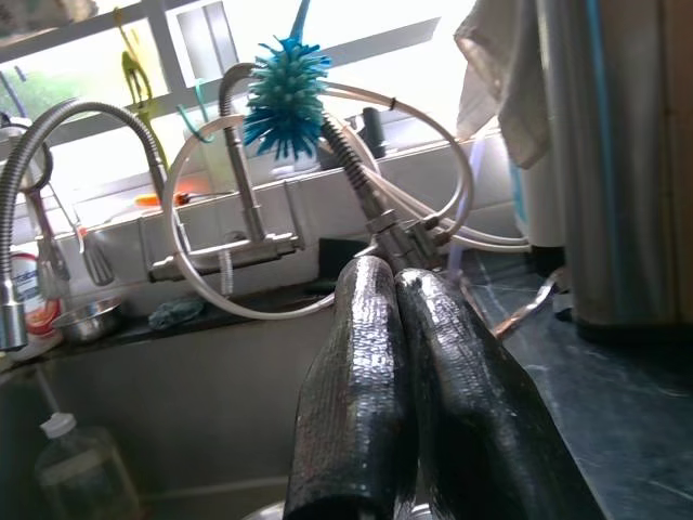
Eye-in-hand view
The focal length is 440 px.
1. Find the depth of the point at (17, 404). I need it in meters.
0.499
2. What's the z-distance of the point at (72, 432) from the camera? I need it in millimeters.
494
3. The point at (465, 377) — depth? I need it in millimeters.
61
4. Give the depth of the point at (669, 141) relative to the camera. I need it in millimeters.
224
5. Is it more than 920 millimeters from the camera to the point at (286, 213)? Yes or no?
No
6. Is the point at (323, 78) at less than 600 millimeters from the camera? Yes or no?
Yes
